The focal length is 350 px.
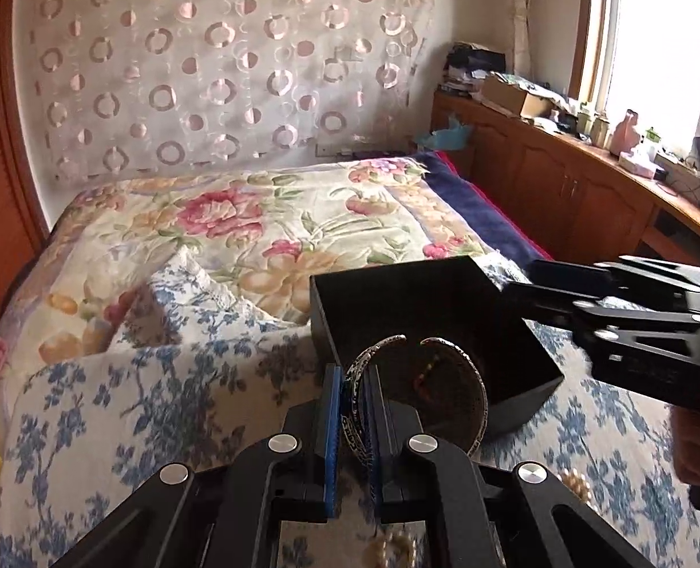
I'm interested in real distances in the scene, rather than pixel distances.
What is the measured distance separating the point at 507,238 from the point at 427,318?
0.81 meters

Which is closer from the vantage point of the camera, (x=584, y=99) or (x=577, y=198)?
(x=577, y=198)

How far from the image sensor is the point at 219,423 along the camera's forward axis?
0.20 meters

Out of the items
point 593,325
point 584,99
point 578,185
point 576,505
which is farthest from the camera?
point 584,99

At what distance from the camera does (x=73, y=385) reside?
206 mm

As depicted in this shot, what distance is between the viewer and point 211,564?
0.04 metres

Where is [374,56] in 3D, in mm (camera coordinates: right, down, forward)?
(133, -1275, 1679)

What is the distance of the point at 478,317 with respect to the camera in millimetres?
253

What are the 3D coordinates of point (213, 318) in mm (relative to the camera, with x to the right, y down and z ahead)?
(-238, 60, 582)

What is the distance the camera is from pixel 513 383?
216mm

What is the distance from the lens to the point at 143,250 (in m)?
0.82

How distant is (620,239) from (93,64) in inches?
100.33

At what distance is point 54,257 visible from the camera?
70.5 cm

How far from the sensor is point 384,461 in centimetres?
7.4

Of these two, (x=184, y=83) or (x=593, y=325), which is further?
(x=184, y=83)

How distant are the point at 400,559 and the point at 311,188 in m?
1.11

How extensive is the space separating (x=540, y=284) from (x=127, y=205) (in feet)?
3.87

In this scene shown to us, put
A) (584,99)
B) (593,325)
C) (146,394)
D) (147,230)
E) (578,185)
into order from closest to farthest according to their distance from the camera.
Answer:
(593,325) → (146,394) → (147,230) → (578,185) → (584,99)

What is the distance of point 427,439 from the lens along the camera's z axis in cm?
7.8

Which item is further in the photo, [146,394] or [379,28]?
[379,28]

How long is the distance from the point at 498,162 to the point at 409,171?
645 mm

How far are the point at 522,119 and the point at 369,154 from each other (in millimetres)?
925

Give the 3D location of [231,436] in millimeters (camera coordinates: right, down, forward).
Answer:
(-75, 96, 199)
